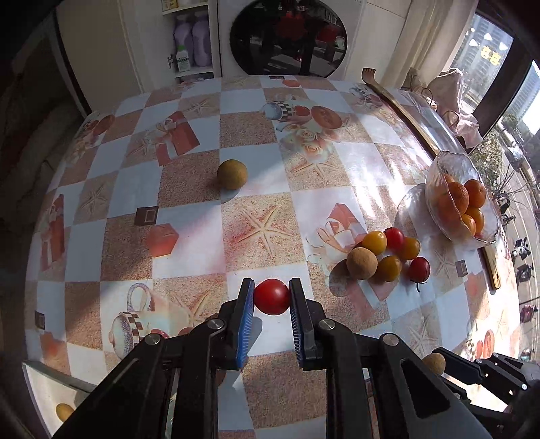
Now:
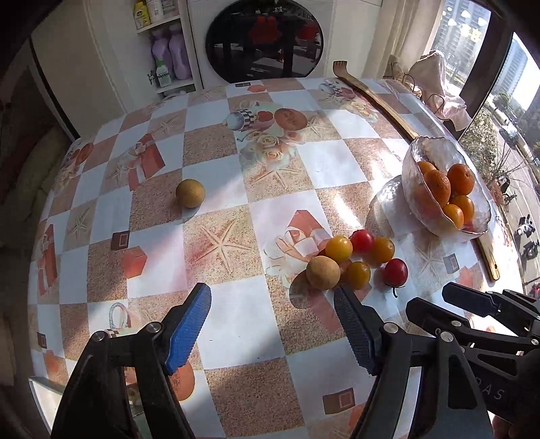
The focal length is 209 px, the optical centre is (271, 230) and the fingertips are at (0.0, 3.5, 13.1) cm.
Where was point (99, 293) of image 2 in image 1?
[116, 272]
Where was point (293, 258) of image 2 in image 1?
[333, 248]
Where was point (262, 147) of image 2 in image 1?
[302, 140]
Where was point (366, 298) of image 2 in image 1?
[393, 292]
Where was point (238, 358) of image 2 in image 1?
[277, 345]
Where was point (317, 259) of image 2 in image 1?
[358, 250]
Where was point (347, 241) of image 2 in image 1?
[383, 236]
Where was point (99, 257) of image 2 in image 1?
[118, 232]
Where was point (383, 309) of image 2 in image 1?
[405, 303]
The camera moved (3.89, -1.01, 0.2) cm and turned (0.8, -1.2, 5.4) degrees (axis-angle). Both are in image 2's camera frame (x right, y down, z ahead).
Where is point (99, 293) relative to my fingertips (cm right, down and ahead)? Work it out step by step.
Match in image 1: (116, 272)
Lens distortion: too large to triangulate
Depth ≈ 14.8 cm
Right of the camera ≈ -17.2 cm
Down from the camera ≈ 6.3 cm
From the fingertips = (right, down, depth) - fingertips = (-17.2, 6.3, 14.8) - (0.0, 3.5, 13.1) = (-17.2, 2.8, 1.7) cm
Between the fingers? no
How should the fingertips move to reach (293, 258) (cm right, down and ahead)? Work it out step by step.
Match in image 1: (333, 248)
Lens distortion: small
With the camera's turn undone = (333, 248) rotated by (-0.8, 1.2, -5.4) degrees = (339, 245)
Shift in x = 339 - 293 = 46 px
Pixels from centre = 339 - 271 = 68 px
Depth = (focal length · move right - pixels from centre · move ahead) / shift = (209 · 3.89 - 68 · 0.2) / 46 = (813.01 - 13.6) / 46 = 799.41 / 46 = 17.4 cm
Right of the camera = (x - centre x) · depth / focal length = (293 - 271) · 17.4 / 209 = 1.8 cm
Down from the camera = (y - centre y) · depth / focal length = (258 - 230) · 17.4 / 209 = 2.3 cm
From the fingertips = (right, down, depth) - fingertips = (1.8, 2.3, 17.4) - (0.0, 3.5, 13.1) = (1.8, -1.2, 4.3) cm
Between the fingers? no
